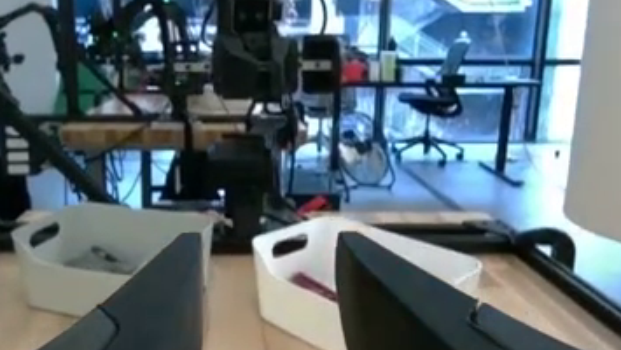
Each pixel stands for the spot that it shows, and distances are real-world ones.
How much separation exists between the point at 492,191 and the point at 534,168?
88.2cm

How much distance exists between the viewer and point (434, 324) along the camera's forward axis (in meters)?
0.08

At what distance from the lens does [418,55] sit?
4.59 meters

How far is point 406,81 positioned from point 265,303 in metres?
4.02

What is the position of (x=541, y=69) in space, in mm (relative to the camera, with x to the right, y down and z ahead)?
(1791, -837, 4761)

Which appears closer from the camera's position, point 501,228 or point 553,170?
point 501,228

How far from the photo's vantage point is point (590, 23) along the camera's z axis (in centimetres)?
38.6

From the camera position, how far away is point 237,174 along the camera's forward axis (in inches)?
29.11

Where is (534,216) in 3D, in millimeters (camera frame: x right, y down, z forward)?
(1290, 239, 3552)

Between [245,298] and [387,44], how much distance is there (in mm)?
4108

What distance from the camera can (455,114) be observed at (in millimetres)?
4690

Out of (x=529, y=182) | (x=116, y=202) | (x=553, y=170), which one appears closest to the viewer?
(x=116, y=202)

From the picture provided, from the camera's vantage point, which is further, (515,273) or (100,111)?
(100,111)

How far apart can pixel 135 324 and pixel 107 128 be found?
5.671ft

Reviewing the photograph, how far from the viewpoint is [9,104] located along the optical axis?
2.216ft

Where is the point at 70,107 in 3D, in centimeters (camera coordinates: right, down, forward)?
(-82.6, -23.3, 186.7)

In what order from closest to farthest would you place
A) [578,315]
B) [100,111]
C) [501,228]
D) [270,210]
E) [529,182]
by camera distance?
1. [578,315]
2. [270,210]
3. [501,228]
4. [100,111]
5. [529,182]

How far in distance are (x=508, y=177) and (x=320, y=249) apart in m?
4.05

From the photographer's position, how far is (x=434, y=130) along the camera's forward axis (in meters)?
4.69

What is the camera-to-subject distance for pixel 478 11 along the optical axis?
15.115 feet

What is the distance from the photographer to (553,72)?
479.3 cm

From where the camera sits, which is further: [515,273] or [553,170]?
[553,170]
